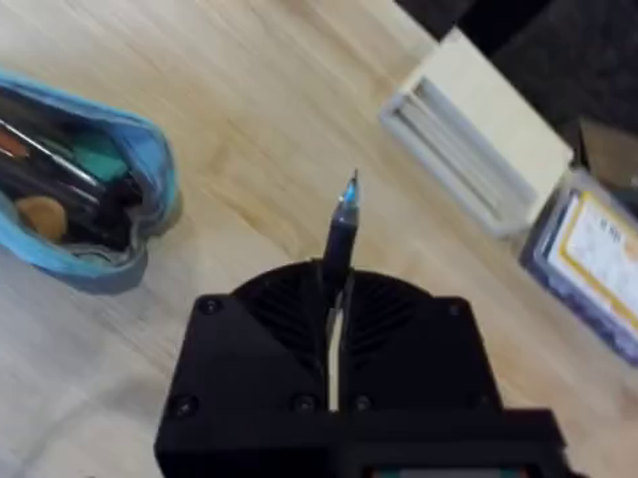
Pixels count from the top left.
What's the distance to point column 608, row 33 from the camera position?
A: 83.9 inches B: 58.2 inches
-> A
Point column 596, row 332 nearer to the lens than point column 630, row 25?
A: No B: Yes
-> B
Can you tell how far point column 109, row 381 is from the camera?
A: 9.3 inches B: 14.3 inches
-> B
